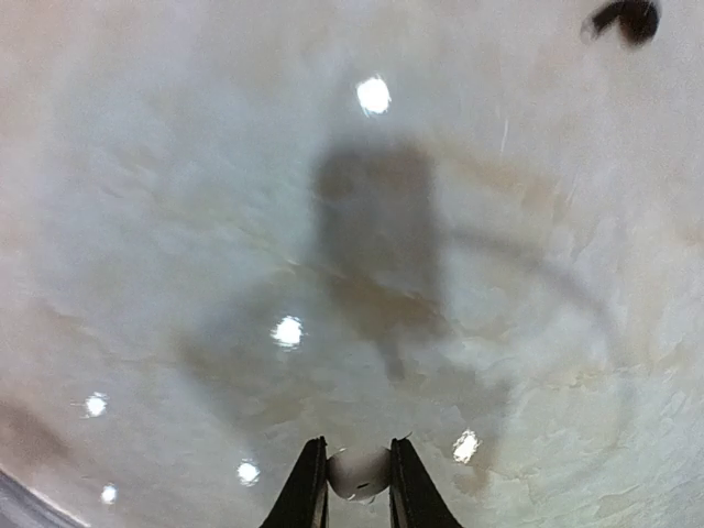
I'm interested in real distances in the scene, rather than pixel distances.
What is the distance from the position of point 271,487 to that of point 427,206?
14.6 cm

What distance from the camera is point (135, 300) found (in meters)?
0.129

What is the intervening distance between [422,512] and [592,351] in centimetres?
10.7

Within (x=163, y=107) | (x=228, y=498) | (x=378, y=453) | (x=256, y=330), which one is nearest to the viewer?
(x=378, y=453)

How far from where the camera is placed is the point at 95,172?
0.115 m

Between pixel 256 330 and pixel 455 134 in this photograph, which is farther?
pixel 256 330

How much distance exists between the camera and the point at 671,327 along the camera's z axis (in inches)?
4.81

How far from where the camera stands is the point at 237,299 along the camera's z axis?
0.126 m

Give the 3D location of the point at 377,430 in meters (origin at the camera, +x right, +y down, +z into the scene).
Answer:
(0.010, 0.067, 0.140)

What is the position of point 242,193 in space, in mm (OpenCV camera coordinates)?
(-35, -22, 115)

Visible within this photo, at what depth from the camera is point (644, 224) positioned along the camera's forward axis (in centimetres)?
11.1

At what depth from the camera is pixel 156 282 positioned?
4.96 inches

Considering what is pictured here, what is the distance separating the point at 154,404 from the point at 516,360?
0.502 ft

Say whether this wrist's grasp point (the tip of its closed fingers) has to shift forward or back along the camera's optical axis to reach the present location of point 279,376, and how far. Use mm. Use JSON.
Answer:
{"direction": "forward", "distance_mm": 41}

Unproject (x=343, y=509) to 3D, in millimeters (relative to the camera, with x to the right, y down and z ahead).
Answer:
(-5, 122, 157)

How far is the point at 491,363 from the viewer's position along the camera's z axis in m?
0.129

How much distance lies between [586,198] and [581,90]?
0.037 meters

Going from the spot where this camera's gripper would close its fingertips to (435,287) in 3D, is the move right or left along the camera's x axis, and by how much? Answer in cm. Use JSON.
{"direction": "right", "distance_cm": 2.6}

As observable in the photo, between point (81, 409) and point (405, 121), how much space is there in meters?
0.203

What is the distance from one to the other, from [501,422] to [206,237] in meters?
0.135

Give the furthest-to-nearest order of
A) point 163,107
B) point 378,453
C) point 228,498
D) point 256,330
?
point 228,498 > point 256,330 > point 163,107 > point 378,453

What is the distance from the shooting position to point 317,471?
0.076 meters

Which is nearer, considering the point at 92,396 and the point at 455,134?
the point at 455,134

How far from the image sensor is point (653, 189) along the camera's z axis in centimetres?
10.7

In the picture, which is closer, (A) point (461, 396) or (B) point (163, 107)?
(B) point (163, 107)

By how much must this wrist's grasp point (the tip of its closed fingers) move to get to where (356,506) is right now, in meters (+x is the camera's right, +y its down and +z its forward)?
(0.000, 0.066, 0.063)

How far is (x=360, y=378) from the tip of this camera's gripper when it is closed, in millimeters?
41
